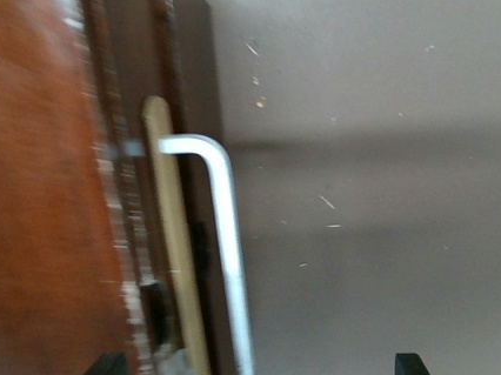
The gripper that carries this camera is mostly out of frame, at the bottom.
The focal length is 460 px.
How far ahead of the fingertips is the white loop handle seen at (229, 269), measured along the gripper's pointing direction?
A. 19.0 cm B. 12.3 cm C. 8.0 cm D. 5.2 cm

C.

In the image from the wrist camera, what shift lines the gripper up on the white loop handle seen at (229, 269)?
A. 2.2 cm to the right and 1.4 cm up B. 2.2 cm to the left and 1.4 cm up

B.

